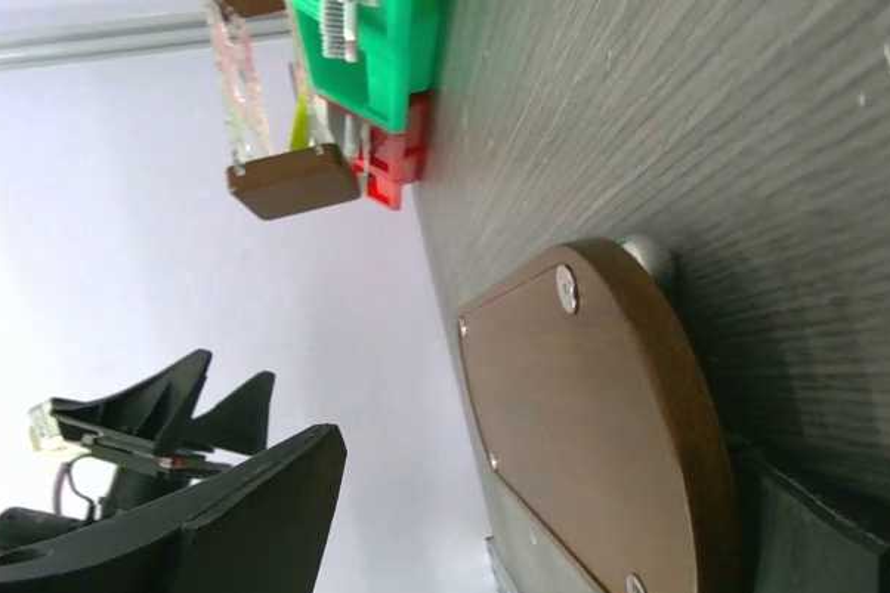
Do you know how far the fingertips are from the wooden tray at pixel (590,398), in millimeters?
20 mm.
